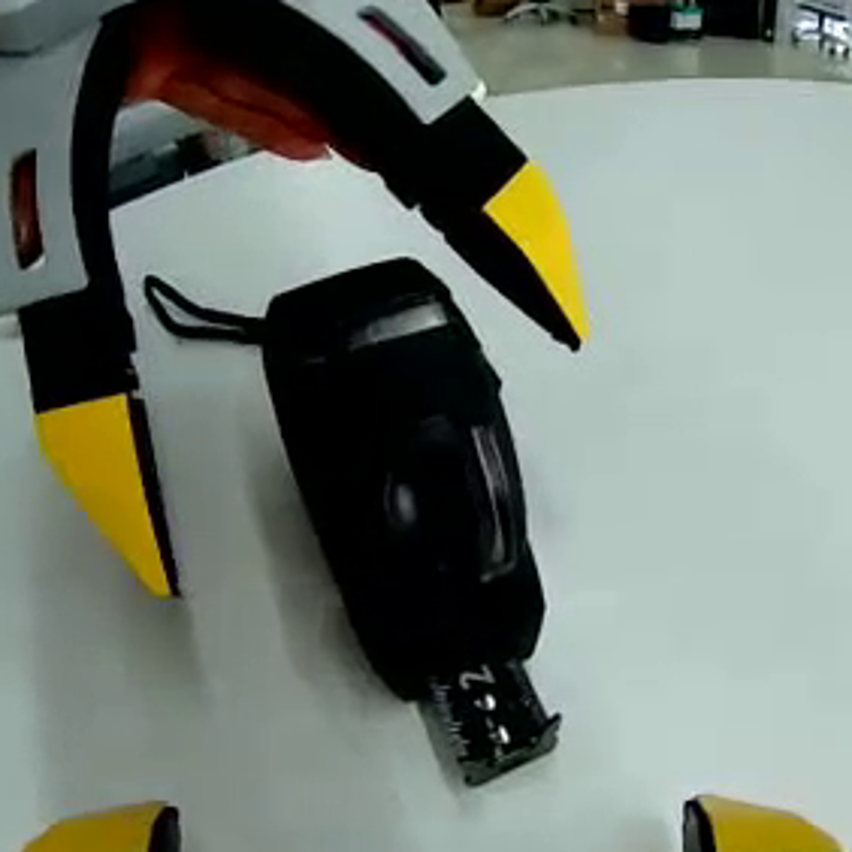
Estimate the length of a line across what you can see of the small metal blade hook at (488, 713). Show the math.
Actual span ~ 2.6 cm
Edge pixels: (467, 670), (516, 768)
Apparent span = sqrt((516 - 467)**2 + (768 - 670)**2) = 110 px
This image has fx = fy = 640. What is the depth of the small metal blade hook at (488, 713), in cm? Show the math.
Depth = focal length * actual span / apparent span = 640 * 2.6 / 110 = 15.1 cm
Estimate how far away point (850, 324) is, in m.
0.235
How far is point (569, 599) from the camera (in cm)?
17.3
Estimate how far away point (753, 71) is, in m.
2.838
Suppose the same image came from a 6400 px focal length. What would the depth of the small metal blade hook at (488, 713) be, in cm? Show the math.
Depth = focal length * actual span / apparent span = 6400 * 2.6 / 110 = 151.3 cm
